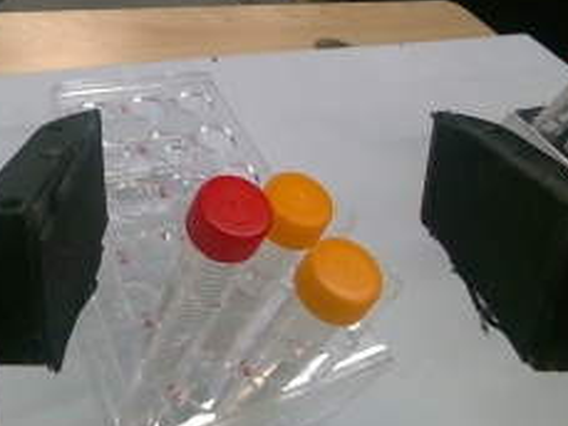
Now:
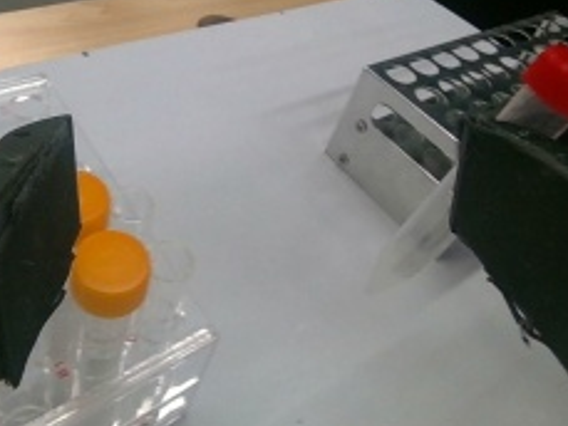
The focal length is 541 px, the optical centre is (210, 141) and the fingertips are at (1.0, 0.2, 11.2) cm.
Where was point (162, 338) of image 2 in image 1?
[333, 354]
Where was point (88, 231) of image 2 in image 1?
[312, 235]
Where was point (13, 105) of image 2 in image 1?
[179, 99]
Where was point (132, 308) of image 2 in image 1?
[358, 318]
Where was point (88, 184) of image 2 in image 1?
[306, 188]
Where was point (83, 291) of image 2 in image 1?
[316, 293]
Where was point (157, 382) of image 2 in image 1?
[318, 401]
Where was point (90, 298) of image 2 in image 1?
[320, 301]
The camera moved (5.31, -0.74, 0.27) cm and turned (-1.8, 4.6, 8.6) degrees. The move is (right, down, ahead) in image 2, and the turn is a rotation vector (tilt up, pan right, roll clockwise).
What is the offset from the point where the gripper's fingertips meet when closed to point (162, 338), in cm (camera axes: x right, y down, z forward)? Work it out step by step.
Same point in image 1: (333, 354)
Lens distortion: small
Corrected for the turn = (333, 354) rotated by (1.8, -4.6, -8.6) degrees = (315, 314)
Parallax in x = 315 − 162 = 153 px
Pixels from centre = 315 − 210 = 105 px
Depth = (focal length × move right − pixels from centre × move ahead) ÷ parallax = (541 × 5.31 − 105 × 0.27) ÷ 153 = (2872.71 − 28.35) ÷ 153 = 2844.36 ÷ 153 = 18.6 cm
Right of the camera = (x − centre x) × depth ÷ focal length = (162 − 210) × 18.6 ÷ 541 = -1.7 cm
Down from the camera = (y − centre y) × depth ÷ focal length = (338 − 141) × 18.6 ÷ 541 = 6.8 cm
From the fingertips = (right, down, depth) − fingertips = (-1.7, 6.8, 18.6) − (1.0, 0.2, 11.2) = (-2.7, 6.6, 7.4) cm
Between the fingers? no
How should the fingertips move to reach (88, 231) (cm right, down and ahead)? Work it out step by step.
Same point in image 1: (312, 235)
Lens distortion: small
Corrected for the turn = (312, 235) rotated by (1.8, -4.6, -8.6) degrees = (279, 204)
Parallax in x = 279 − 88 = 191 px
Pixels from centre = 279 − 210 = 69 px
Depth = (focal length × move right − pixels from centre × move ahead) ÷ parallax = (541 × 5.31 − 69 × 0.27) ÷ 191 = (2872.71 − 18.63) ÷ 191 = 2854.08 ÷ 191 = 14.9 cm
Right of the camera = (x − centre x) × depth ÷ focal length = (88 − 210) × 14.9 ÷ 541 = -3.4 cm
Down from the camera = (y − centre y) × depth ÷ focal length = (231 − 141) × 14.9 ÷ 541 = 2.5 cm
From the fingertips = (right, down, depth) − fingertips = (-3.4, 2.5, 14.9) − (1.0, 0.2, 11.2) = (-4.4, 2.3, 3.7) cm
Between the fingers? no
